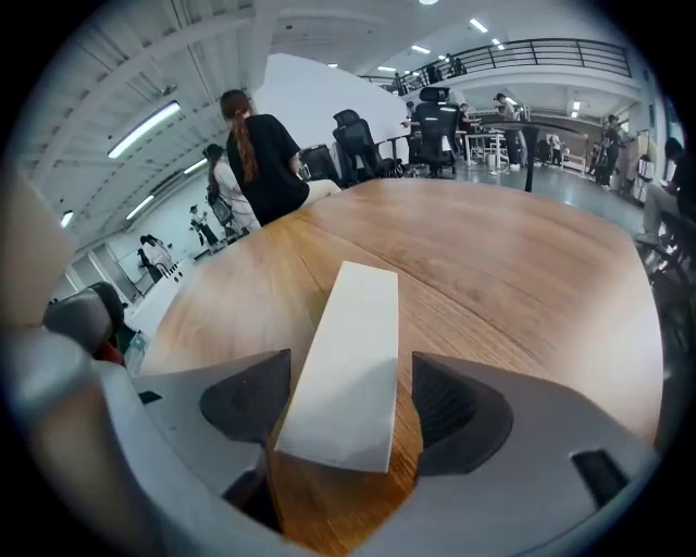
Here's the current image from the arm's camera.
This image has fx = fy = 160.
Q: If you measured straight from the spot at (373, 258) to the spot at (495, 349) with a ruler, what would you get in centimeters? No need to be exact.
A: Roughly 18 cm
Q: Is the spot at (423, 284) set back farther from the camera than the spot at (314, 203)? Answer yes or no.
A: No
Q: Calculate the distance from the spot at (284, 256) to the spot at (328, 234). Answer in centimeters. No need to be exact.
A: Roughly 10 cm
